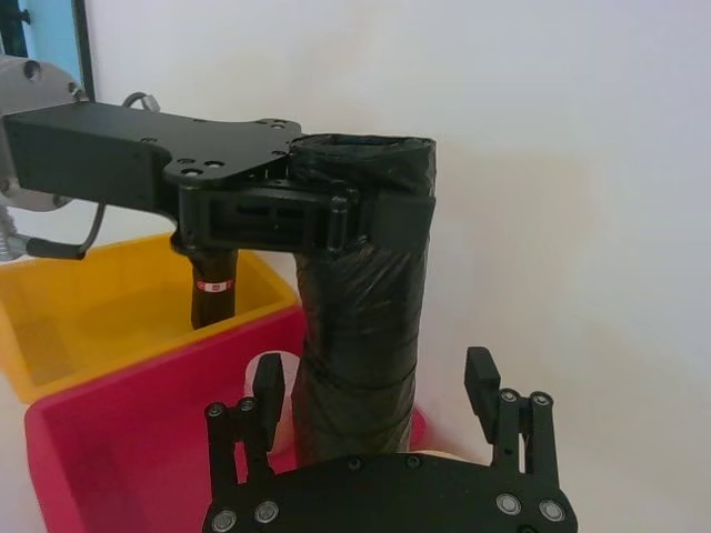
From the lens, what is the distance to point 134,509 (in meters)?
0.320

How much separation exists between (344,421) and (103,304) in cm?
41.8

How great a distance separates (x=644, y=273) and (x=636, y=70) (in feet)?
0.330

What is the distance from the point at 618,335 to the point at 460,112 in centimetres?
16.4

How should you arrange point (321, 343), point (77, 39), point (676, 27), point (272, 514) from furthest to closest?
point (77, 39) → point (676, 27) → point (321, 343) → point (272, 514)

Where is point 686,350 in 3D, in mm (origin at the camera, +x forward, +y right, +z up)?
(219, 167, -43)

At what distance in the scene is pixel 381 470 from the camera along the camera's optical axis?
0.108 m

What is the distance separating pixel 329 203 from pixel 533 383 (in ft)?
0.733

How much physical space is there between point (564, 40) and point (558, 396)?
209 millimetres

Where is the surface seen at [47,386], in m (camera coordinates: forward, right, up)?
(0.313, -0.223, -0.087)

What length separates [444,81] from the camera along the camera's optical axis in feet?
0.933

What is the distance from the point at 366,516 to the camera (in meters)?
0.097

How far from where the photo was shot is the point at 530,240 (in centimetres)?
26.6

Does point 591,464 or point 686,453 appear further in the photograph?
point 591,464

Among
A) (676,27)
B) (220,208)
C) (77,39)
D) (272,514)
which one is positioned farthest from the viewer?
(77,39)

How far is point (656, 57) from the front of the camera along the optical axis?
201 mm

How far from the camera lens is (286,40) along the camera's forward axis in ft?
1.277

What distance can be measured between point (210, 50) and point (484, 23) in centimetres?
34.8

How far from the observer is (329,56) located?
0.355 metres

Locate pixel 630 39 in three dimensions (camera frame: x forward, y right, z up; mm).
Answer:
(207, 131, 109)

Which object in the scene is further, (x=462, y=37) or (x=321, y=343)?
(x=462, y=37)

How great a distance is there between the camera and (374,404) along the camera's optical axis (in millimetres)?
174

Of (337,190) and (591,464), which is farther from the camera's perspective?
(591,464)
